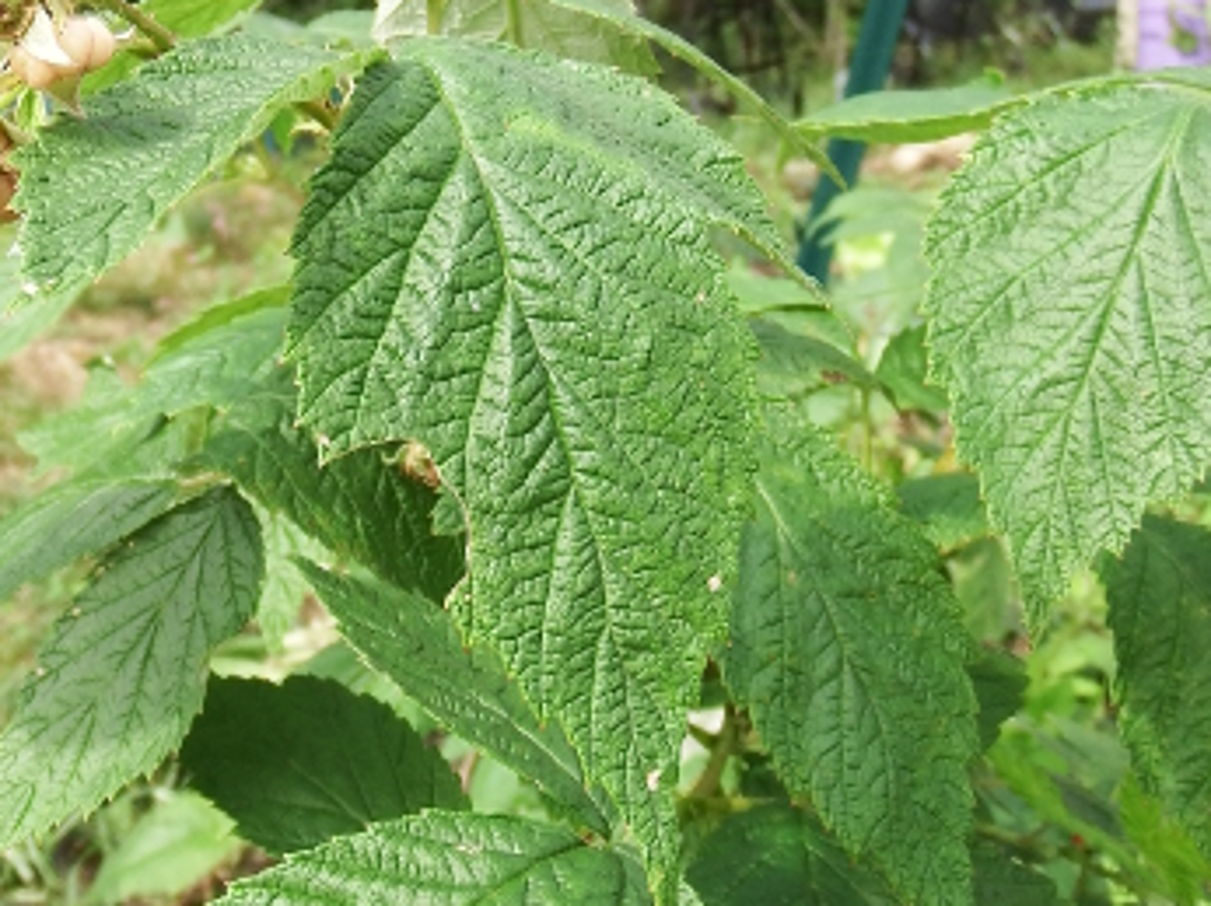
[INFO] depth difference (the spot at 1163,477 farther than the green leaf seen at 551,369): 4.1cm.
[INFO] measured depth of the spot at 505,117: 26.2cm.
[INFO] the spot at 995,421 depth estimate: 29.1cm.
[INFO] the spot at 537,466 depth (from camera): 24.1cm.
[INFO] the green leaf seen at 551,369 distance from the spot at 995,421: 7.4cm.
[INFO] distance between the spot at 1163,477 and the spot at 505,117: 9.5cm.
